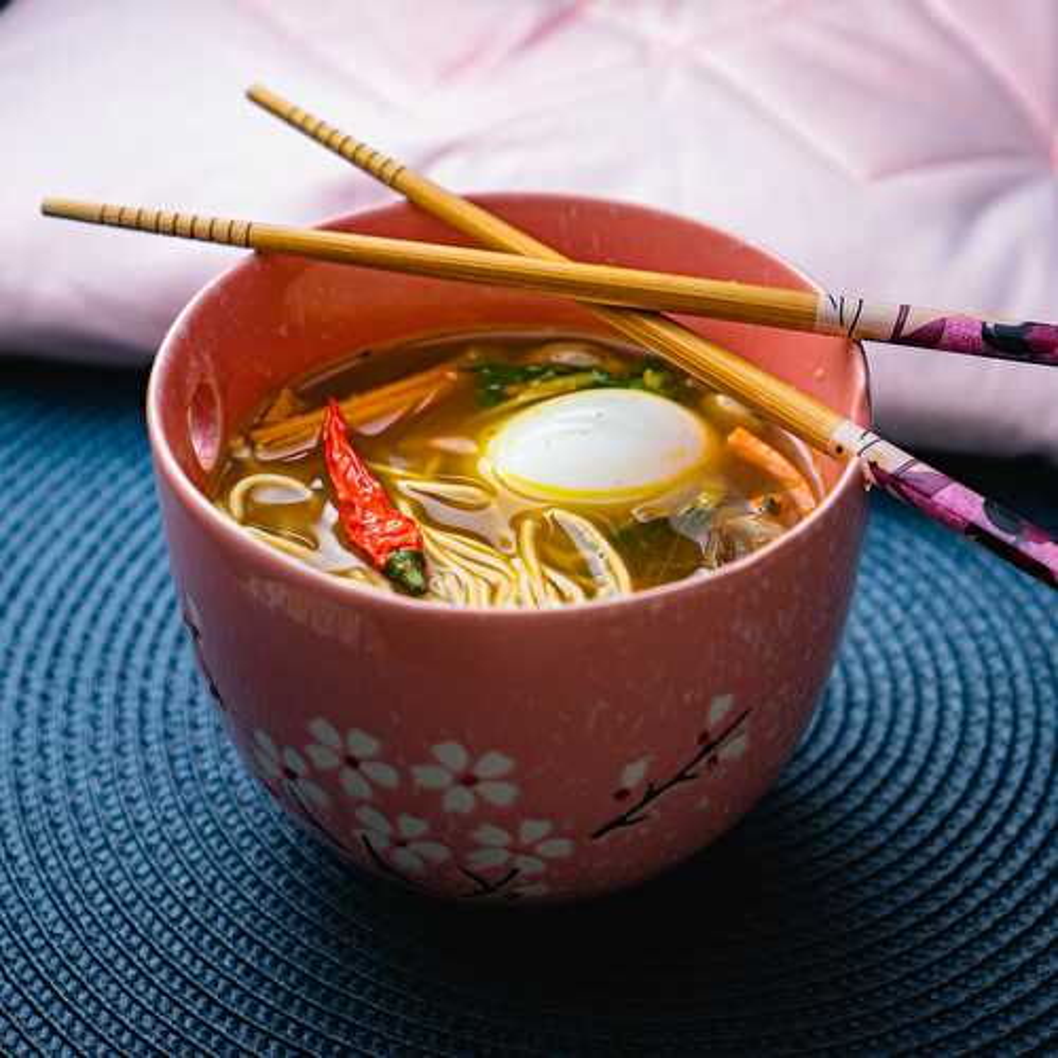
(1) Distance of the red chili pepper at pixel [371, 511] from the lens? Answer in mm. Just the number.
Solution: 465
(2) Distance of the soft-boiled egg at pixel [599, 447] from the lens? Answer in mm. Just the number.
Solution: 485
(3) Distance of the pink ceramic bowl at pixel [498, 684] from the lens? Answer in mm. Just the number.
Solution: 401
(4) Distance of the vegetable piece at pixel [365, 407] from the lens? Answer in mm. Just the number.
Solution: 505
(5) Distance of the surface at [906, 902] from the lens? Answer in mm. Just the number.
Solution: 478
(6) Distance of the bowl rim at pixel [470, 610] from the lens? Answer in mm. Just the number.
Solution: 393
